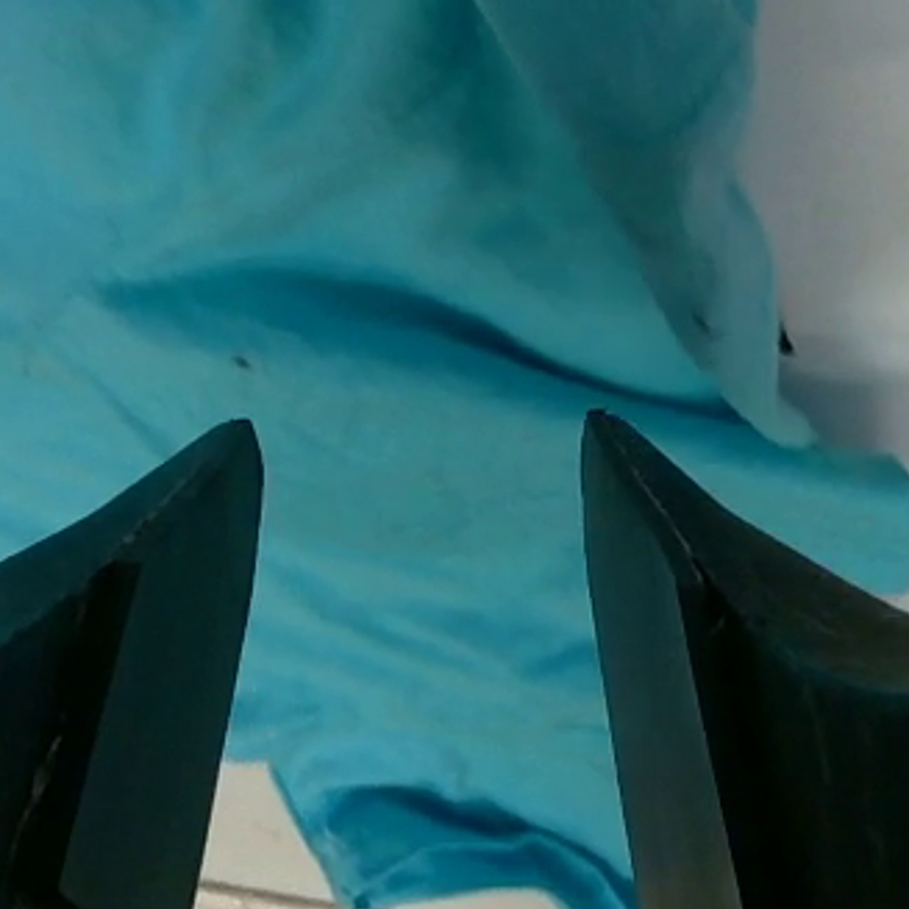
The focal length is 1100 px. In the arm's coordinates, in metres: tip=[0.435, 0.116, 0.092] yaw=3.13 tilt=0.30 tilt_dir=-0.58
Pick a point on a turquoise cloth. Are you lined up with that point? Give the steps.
Turquoise cloth: at (301, 104)
Going straight down, the gripper lands at: (494, 240)
Error right in the picture ≈ -0.029 m
Error up in the picture ≈ 0.025 m
Picture right, in the arm's axes = (cos(yaw), sin(yaw)) = (cos(3.13), sin(3.13)) = (-1.000, 0.012)
Picture up, in the arm's axes = (-sin(yaw), cos(yaw)) = (-0.012, -1.000)
Move = error right × picture right + error up × picture up = -0.029 × (-1.000, 0.012) + 0.025 × (-0.012, -1.000) = (0.029, -0.025) m
Target = tip + move = (0.435, 0.116) + (0.029, -0.025) = (0.464, 0.091) m
Length of the move = √(0.029² + (-0.025)²) = 0.038 m
Lined up (within 0.02 m)? 0.038 ≥ 0.02, so no
